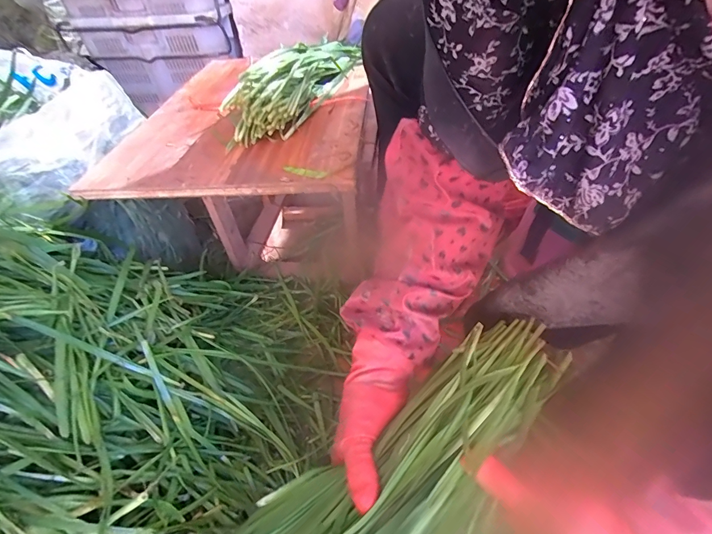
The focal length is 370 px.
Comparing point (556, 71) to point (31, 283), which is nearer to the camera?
point (556, 71)

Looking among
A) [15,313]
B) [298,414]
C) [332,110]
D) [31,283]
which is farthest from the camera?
[332,110]

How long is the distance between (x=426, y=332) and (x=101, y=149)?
556 millimetres

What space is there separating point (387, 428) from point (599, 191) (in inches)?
9.47

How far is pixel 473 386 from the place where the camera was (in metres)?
0.306

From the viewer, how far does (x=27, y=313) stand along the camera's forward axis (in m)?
0.366

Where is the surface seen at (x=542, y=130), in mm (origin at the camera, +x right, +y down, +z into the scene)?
(101, -74, 201)

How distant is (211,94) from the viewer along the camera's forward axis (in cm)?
73.2

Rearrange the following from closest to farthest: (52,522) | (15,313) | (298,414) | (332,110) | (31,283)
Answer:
(52,522) → (15,313) → (31,283) → (298,414) → (332,110)

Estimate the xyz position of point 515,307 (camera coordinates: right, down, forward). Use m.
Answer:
(0.161, 0.040, 0.372)

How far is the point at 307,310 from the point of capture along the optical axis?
0.688 meters

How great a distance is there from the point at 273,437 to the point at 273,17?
3.708 ft

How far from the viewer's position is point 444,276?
347 mm

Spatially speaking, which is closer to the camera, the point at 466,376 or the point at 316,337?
the point at 466,376

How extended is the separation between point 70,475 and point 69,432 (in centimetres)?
4.0

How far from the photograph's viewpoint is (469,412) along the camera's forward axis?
11.85 inches

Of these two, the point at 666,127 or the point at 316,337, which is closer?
the point at 666,127

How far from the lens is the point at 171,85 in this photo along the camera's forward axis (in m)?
1.191

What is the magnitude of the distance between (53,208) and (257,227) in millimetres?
374

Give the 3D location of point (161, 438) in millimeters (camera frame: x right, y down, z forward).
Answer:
(-213, 187, 404)

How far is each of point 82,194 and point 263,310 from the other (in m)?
0.312

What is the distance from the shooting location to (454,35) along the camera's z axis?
0.249 metres

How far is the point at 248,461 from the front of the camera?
0.443 m
